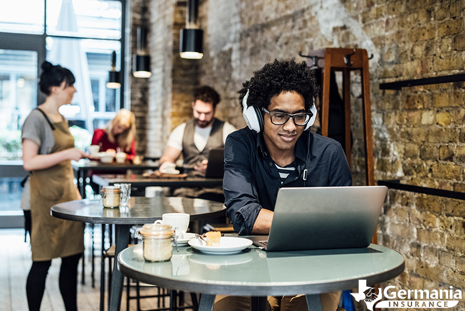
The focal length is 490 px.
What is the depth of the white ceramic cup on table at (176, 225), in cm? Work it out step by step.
Opposite edges: (154, 222), (189, 222)
Real size ≈ 12.0 cm
Size in the image = 189 - 154 = 35 px
Distance = focal length × real size / size in the image = 490 × 12.0 / 35 = 168.0 cm
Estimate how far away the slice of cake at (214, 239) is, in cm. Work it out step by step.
Opposite edges: (213, 231), (213, 246)
Real size ≈ 4.5 cm
Size in the image = 246 - 231 = 15 px
Distance = focal length × real size / size in the image = 490 × 4.5 / 15 = 147.0 cm
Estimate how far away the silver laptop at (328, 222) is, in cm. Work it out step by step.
Opposite edges: (252, 238), (373, 233)
Real size ≈ 34.7 cm
Size in the image = √((373 - 252)² + (238 - 233)²) = 121 px
Distance = focal length × real size / size in the image = 490 × 34.7 / 121 = 140.5 cm
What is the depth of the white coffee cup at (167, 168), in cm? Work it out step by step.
Opposite edges: (159, 171), (178, 172)
Real size ≈ 13.9 cm
Size in the image = √((178 - 159)² + (172 - 171)²) = 19 px
Distance = focal length × real size / size in the image = 490 × 13.9 / 19 = 358.5 cm
